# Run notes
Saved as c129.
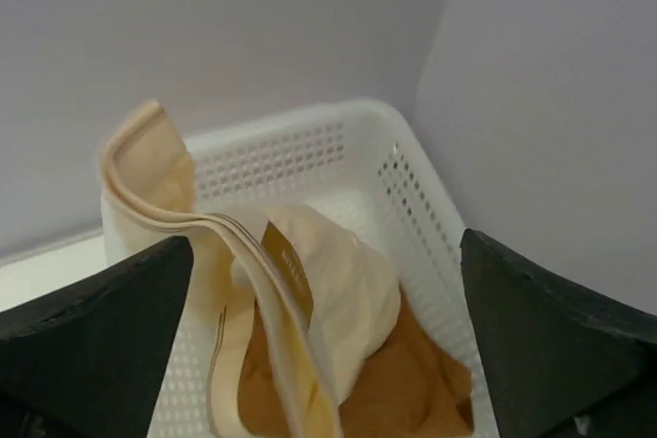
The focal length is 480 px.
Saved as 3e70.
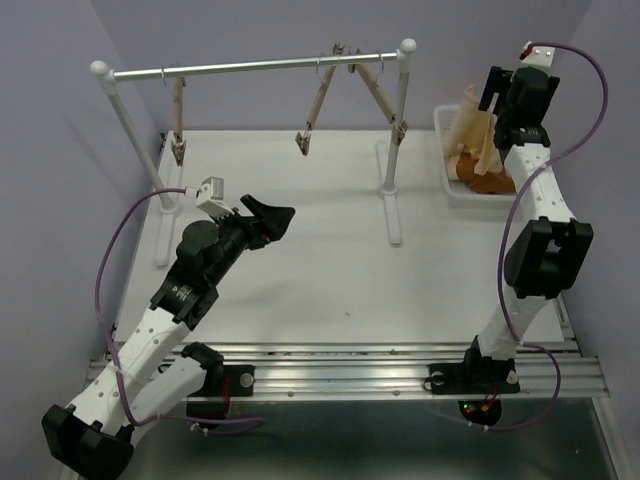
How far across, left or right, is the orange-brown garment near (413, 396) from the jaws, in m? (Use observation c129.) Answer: 0.060 m to the right.
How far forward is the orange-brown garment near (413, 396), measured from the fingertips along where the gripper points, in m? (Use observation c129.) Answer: Around 0.026 m.
